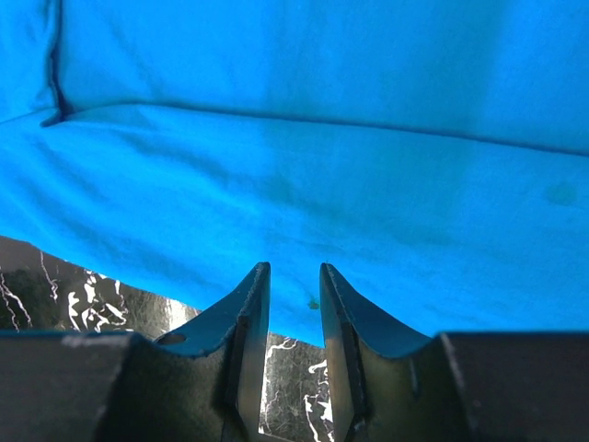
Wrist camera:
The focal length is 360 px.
Question: Depth estimate for pixel column 379, row 210, please.
A. 26cm
B. 16cm
Answer: B.

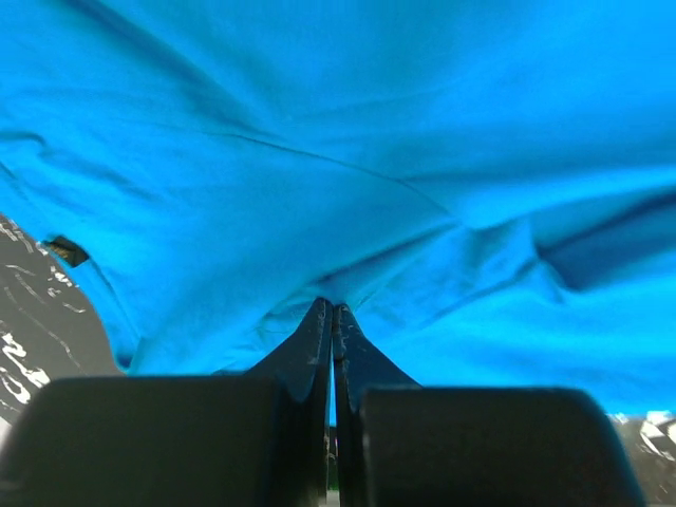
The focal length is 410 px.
Question: Depth estimate for pixel column 325, row 155, please.
A. 7cm
B. 4cm
C. 14cm
D. 28cm
Answer: C.

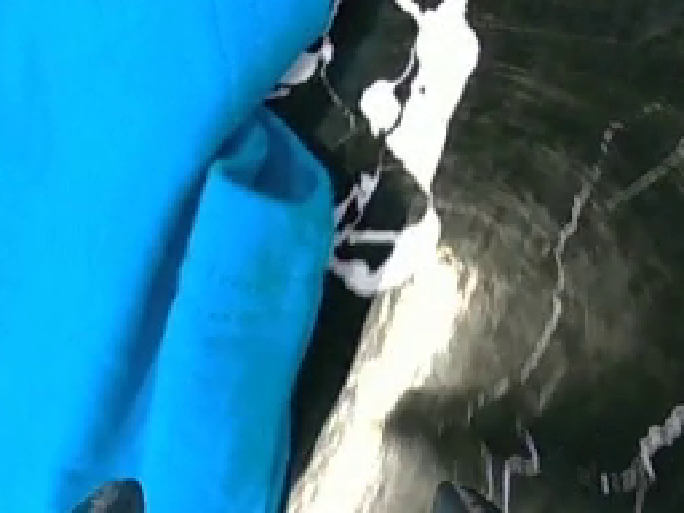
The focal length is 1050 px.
Question: Depth estimate for pixel column 484, row 76, please.
A. 17cm
B. 30cm
Answer: A.

